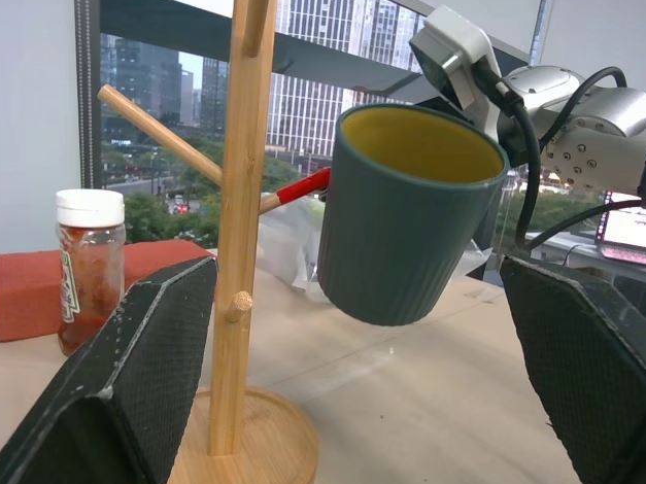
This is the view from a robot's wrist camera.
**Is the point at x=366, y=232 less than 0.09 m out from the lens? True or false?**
false

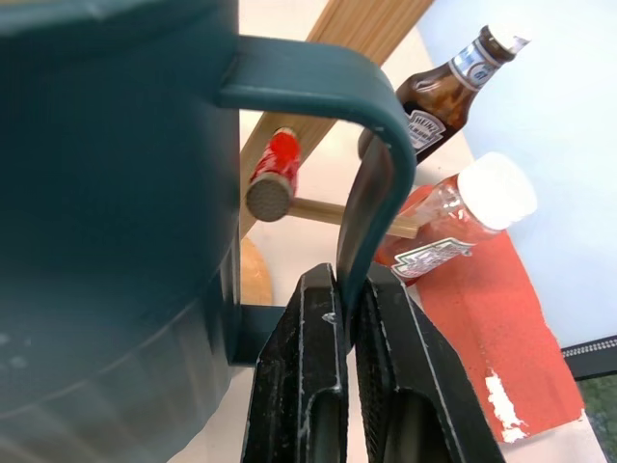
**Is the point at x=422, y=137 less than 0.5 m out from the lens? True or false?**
true

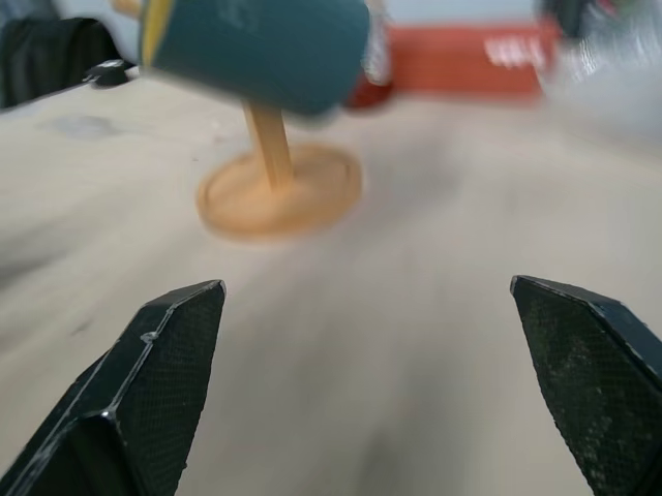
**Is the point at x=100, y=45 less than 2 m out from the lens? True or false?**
true

